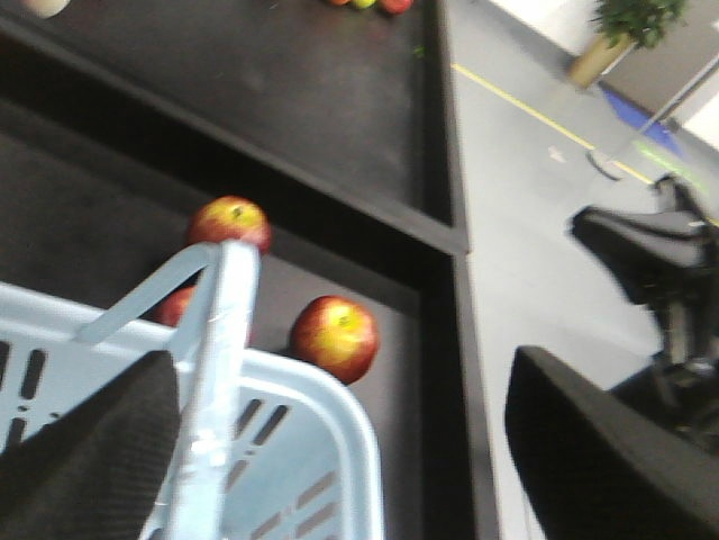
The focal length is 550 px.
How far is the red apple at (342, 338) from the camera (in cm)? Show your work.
Real size ≈ 7.4 cm
Edges: (300, 315), (374, 356)
Apparent size = √((374 − 300)² + (356 − 315)²) = 85 px
Distance from the camera = focal length × real size / apparent size = 550 × 7.4 / 85 = 47.9 cm
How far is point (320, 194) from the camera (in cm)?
59.4
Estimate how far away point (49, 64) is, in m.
0.53
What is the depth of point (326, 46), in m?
1.00
